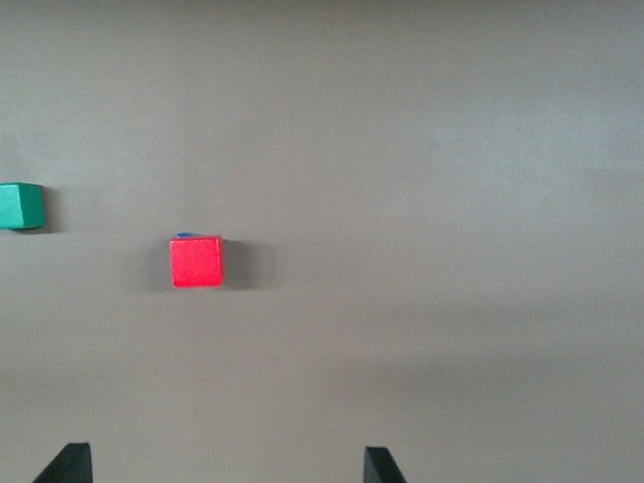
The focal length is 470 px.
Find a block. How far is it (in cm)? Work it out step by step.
Pixel: (8, 206)
Endpoints: (9, 182), (11, 228)
Size in pixels = sqrt((11 - 9)^2 + (228 - 182)^2) = 46 px
Actual size: about 4.8 cm
Depth = focal length * actual size / size in pixels = 470 * 4.8 / 46 = 49.0 cm
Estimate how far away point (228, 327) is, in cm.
56.9
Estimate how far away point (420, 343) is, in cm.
57.0
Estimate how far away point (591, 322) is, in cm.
56.4
